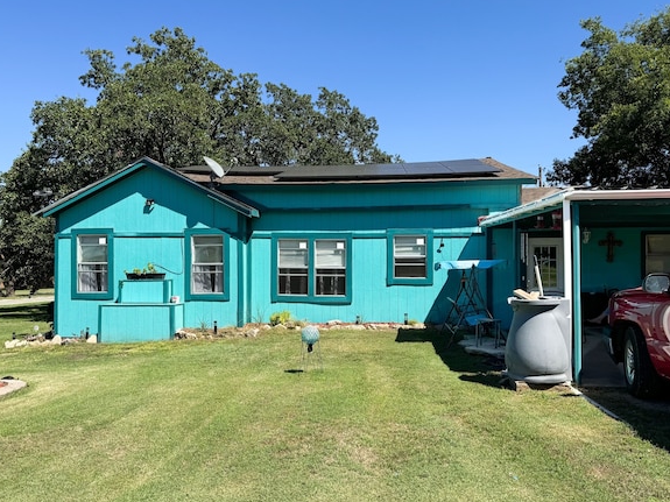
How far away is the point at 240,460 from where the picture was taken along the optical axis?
419 centimetres

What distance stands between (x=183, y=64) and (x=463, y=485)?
85.4 feet

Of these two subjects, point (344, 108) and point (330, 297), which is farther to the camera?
point (344, 108)

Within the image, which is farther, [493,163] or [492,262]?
[493,163]

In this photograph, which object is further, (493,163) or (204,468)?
(493,163)

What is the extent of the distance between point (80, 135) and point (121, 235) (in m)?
8.70

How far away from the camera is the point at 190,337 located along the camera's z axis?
11.4 meters

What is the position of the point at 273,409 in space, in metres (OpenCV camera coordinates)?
(-0.70, 1.80, 5.63)

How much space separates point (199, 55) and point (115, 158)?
33.5 feet

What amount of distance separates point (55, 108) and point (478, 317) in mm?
18268

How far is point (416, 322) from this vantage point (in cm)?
1233

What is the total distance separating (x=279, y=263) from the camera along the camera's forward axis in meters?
12.9

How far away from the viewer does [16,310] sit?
2220 centimetres

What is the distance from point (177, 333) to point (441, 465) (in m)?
8.78

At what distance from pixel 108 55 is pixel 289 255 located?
1790 centimetres

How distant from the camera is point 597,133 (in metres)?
18.1

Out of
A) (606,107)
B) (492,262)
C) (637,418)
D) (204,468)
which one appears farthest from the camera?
(606,107)

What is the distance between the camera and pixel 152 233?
12366 millimetres

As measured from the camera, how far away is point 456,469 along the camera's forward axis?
3.97m

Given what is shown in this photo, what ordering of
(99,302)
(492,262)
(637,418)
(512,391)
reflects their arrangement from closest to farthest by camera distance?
(637,418) → (512,391) → (492,262) → (99,302)

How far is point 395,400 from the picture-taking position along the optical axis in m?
5.97

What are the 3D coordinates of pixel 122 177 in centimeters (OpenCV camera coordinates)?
(-531, -184, 1236)

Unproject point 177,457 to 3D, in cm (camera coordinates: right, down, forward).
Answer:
(-138, 181, 432)
